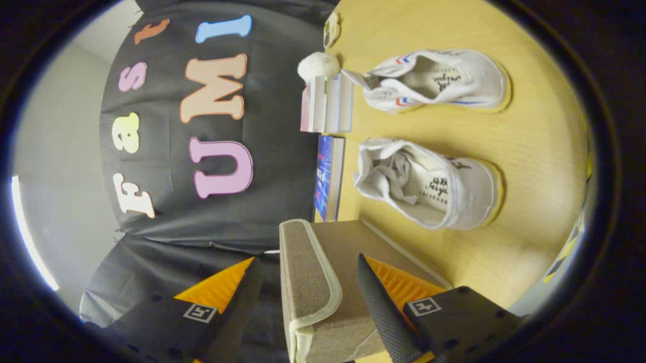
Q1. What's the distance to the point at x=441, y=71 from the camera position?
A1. 167 millimeters

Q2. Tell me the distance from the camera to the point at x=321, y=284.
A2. 178 millimeters

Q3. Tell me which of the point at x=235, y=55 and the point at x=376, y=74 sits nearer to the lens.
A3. the point at x=376, y=74

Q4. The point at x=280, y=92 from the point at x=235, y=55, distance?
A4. 314 millimeters

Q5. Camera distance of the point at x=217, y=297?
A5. 76 millimeters

